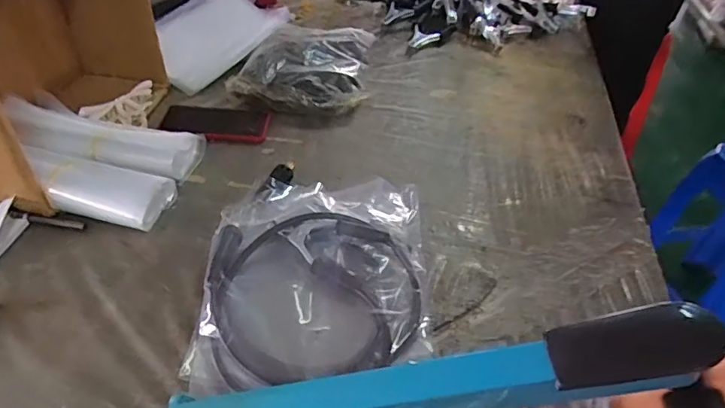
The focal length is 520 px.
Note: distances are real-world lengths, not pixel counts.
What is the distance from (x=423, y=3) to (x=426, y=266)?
2.630 ft

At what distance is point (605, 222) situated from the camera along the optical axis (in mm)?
708

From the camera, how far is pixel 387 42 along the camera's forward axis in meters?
1.116

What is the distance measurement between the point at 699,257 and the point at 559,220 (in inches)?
46.36

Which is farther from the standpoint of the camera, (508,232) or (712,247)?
(712,247)

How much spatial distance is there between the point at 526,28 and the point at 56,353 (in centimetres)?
106.8

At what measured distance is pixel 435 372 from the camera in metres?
0.327

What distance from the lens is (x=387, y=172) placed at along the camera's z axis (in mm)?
766

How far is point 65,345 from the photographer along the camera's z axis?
0.528 metres

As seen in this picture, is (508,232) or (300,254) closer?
(300,254)

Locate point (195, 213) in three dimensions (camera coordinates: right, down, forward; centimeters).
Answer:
(-22.5, 1.3, 69.3)

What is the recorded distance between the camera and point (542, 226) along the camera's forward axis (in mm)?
699

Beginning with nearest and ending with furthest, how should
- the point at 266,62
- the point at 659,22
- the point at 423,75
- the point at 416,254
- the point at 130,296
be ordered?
the point at 130,296, the point at 416,254, the point at 266,62, the point at 423,75, the point at 659,22

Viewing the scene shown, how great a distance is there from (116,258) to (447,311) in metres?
0.395

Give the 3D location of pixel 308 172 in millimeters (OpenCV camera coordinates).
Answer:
(-80, -48, 768)

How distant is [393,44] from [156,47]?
0.488 metres

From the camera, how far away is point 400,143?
2.724ft

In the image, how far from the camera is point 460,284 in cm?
61.8

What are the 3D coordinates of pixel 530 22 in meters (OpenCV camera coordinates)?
(0.376, -0.405, 1.155)

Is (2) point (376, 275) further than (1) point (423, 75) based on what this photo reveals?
No

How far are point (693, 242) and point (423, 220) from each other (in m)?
1.262

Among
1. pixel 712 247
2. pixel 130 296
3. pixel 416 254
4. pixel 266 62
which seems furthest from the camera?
pixel 712 247

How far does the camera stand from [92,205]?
2.094 ft
